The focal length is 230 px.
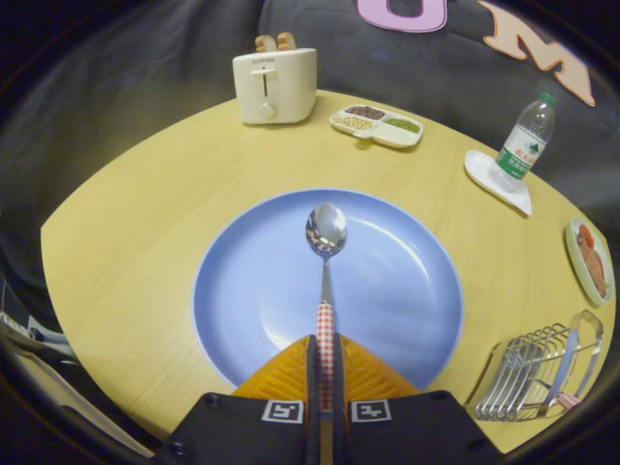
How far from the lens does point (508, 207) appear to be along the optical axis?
271 mm

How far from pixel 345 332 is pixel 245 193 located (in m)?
0.210

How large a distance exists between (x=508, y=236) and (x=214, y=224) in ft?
1.226

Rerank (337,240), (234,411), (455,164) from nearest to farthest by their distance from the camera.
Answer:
(234,411), (337,240), (455,164)

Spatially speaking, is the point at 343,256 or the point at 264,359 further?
the point at 343,256

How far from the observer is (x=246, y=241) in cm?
20.6

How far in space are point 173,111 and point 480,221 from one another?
909 millimetres

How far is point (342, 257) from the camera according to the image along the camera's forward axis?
20.3 cm

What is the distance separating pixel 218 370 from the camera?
0.120 m

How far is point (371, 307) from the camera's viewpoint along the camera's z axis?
0.574 feet

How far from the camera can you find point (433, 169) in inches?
12.38

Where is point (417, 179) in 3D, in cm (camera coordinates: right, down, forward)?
(14.7, -8.6, 29.5)

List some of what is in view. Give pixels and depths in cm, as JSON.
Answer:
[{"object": "round plate", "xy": [394, 287], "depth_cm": 18.4}]

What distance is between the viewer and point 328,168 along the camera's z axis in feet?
1.000

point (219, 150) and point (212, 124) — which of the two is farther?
point (212, 124)

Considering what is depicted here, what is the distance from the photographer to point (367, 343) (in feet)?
0.511

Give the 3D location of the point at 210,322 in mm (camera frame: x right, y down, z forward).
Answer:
(-77, 77, 154)

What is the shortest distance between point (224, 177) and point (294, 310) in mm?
225
